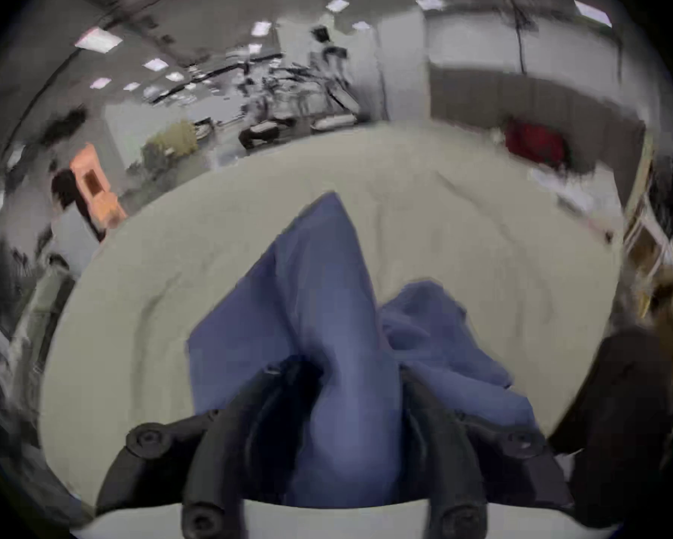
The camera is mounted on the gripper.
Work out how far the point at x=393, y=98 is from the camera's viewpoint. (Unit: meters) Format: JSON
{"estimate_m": 2.315}
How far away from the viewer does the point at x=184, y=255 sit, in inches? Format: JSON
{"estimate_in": 12.3}
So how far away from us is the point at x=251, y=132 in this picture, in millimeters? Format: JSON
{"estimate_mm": 2852}
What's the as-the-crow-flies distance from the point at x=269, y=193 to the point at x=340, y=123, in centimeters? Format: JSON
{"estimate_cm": 223.9}
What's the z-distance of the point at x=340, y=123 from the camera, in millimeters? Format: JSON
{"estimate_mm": 2049}
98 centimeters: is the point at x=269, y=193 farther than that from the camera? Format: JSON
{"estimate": false}
